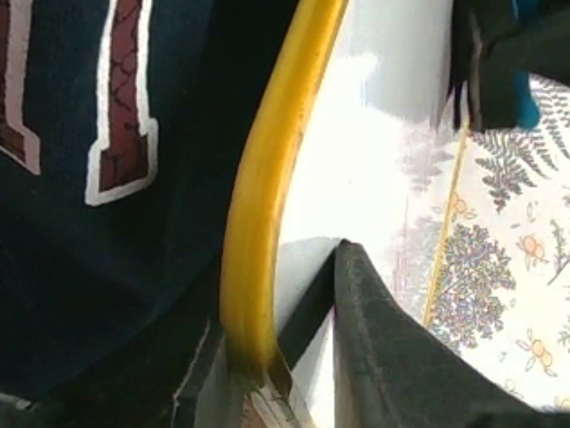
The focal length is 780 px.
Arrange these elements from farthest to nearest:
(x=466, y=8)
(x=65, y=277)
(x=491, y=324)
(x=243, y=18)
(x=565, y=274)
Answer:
1. (x=565, y=274)
2. (x=491, y=324)
3. (x=466, y=8)
4. (x=65, y=277)
5. (x=243, y=18)

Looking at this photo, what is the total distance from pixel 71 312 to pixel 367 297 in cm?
6.7

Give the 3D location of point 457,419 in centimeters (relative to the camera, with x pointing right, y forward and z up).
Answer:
(1.6, 7.1, -1.9)

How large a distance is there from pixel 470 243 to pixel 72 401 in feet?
1.243

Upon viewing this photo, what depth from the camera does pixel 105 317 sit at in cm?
14.9

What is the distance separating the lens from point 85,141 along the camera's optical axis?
102 millimetres

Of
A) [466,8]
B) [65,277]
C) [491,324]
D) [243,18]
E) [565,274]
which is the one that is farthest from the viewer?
[565,274]

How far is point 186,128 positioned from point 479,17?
17.4 cm

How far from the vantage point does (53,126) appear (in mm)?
97

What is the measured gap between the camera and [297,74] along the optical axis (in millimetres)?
103

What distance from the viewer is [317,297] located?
129 millimetres

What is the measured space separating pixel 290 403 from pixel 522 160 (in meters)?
0.390

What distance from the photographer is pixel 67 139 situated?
0.328 feet

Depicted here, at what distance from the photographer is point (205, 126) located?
0.410 ft

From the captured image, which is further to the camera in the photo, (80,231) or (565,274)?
(565,274)

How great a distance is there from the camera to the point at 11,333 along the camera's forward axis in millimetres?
161

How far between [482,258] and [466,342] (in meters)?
0.051

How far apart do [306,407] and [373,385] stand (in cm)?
5.0

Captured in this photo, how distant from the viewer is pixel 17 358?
16.6cm

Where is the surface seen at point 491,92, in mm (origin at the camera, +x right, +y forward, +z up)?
(76, 280, 45)

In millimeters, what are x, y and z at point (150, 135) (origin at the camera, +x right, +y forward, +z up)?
(-20, 115, 12)

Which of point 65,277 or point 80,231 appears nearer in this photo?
point 80,231

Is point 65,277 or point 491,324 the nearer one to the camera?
point 65,277
